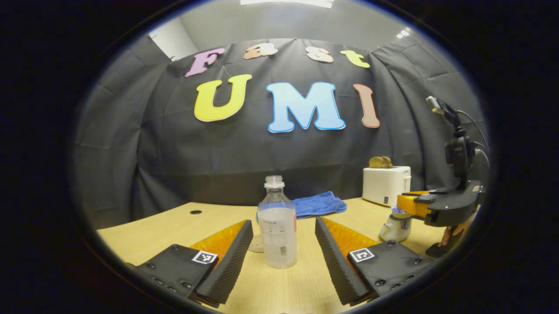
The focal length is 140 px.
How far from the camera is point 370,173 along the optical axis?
21.17 inches

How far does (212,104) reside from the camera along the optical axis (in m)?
0.676

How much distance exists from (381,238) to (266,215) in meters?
0.316

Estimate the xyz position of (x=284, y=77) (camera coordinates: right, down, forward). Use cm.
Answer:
(2.1, -54.3, 67.9)

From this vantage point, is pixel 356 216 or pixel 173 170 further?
pixel 173 170

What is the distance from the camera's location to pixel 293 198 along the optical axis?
0.655 m

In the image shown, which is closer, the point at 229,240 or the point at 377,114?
the point at 229,240

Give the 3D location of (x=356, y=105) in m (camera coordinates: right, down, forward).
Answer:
(0.437, -0.358, 0.665)

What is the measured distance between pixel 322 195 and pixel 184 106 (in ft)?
3.299

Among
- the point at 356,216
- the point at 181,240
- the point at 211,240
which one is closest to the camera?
the point at 211,240

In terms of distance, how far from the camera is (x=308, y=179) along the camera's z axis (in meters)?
0.653

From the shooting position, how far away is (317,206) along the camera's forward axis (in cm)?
52.9

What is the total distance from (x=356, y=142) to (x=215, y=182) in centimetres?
77.8

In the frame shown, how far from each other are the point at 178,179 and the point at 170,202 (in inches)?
8.51

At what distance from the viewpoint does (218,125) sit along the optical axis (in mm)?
666

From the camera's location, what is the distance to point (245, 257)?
24.6cm

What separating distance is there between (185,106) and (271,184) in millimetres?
860

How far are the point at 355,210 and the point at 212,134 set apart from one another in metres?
0.797

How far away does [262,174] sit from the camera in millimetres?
653

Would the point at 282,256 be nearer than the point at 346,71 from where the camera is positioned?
Yes

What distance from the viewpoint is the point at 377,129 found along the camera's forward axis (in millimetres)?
663

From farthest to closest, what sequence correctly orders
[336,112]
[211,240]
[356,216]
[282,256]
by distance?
[336,112], [356,216], [282,256], [211,240]

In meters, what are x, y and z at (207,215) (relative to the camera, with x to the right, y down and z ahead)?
(-0.330, 0.286, 0.520)
